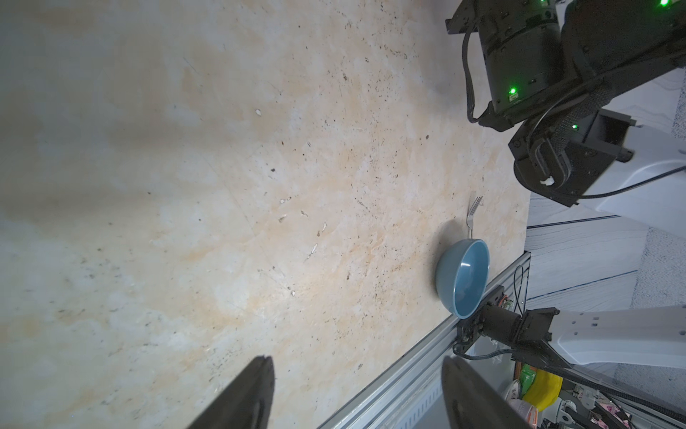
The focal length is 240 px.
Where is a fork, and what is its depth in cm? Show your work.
Location: (477, 201)
Edge pixels: (468, 231), (477, 197)
Size in the image = √((477 - 468)² + (231 - 197)²) = 35 px
Physical size ≈ 5.8 cm
Distance = focal length · physical size / size in the image = 240 · 5.8 / 35 = 39.8 cm
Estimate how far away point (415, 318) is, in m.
0.35
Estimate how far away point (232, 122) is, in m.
0.17
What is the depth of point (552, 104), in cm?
19.7
